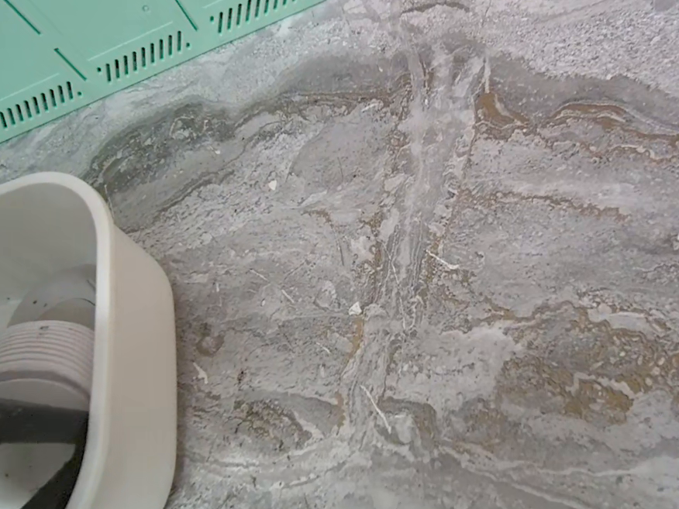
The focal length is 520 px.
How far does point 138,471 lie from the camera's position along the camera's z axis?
20.6 cm

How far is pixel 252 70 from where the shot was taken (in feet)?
1.095

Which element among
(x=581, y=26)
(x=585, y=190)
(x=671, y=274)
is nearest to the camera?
(x=671, y=274)

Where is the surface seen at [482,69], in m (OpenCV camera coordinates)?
(0.078, -0.093, 0.276)

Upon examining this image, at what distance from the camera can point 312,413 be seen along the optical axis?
0.757ft

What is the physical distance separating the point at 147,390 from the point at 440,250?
0.449 feet

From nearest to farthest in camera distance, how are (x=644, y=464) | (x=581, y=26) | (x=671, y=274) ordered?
(x=644, y=464), (x=671, y=274), (x=581, y=26)

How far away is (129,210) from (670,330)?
28.7 cm

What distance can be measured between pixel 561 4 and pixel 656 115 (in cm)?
8.4

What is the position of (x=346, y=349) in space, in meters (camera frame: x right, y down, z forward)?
(0.004, 0.040, 0.237)

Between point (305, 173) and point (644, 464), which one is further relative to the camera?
point (305, 173)

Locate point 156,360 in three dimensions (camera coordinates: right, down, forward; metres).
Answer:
(-0.076, 0.042, 0.227)

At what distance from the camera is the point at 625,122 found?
23.5 centimetres

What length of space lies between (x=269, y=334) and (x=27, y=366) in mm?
95

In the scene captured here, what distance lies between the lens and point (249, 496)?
22.5 cm

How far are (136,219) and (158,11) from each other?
0.385ft

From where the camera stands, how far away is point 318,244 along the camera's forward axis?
10.46 inches

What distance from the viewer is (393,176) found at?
26.7 cm

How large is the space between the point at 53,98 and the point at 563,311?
0.339 metres

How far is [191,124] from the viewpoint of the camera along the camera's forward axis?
0.331 m

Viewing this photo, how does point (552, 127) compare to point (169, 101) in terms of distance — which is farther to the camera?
point (169, 101)

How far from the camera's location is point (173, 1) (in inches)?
12.73

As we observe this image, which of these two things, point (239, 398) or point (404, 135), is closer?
point (239, 398)
